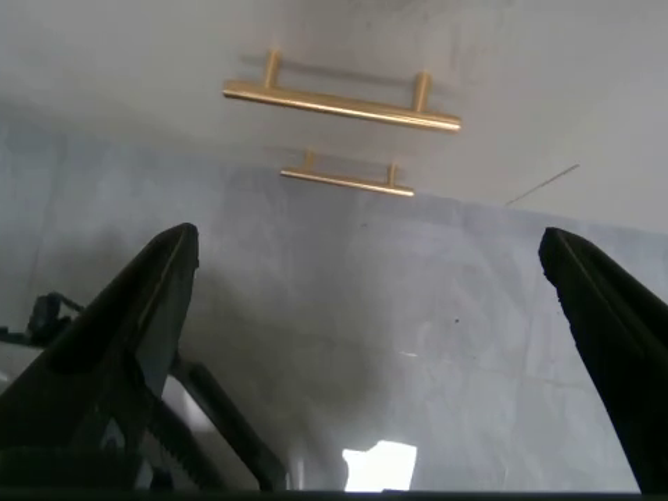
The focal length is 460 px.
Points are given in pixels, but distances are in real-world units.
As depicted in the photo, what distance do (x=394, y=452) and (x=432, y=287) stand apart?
254 millimetres

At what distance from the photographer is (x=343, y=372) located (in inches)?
26.79

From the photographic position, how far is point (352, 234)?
0.69 m

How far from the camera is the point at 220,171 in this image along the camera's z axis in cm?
71.6

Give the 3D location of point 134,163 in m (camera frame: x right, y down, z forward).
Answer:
(-0.325, -0.141, 0.728)

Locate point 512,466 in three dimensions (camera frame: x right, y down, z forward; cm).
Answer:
(26.5, 32.1, 65.7)

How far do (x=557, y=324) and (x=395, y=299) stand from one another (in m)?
0.25

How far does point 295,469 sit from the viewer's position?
678mm

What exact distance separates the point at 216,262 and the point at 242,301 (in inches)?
2.93

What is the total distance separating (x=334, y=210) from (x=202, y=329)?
0.28 metres

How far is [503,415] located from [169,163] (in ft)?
2.13

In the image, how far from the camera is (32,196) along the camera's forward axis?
735 mm

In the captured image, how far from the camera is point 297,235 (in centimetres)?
69.7

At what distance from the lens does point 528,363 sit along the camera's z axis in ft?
2.18

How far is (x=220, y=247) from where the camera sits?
0.71m

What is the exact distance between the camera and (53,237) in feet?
2.38

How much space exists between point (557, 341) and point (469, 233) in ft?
0.68

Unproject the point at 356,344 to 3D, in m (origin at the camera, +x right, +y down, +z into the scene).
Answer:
(0.034, 0.143, 0.681)
